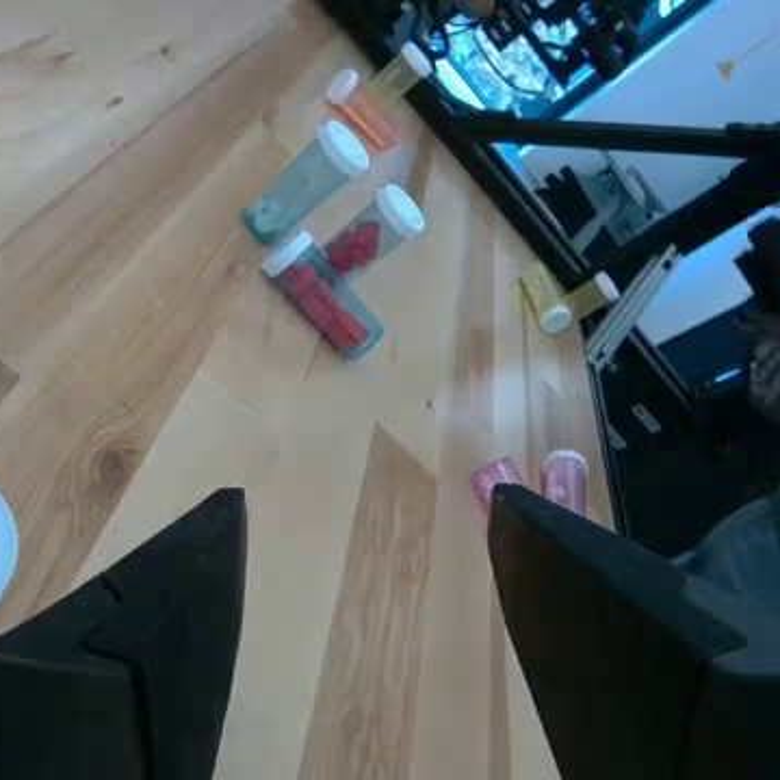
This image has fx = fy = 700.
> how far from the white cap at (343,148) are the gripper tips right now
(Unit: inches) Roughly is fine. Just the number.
9
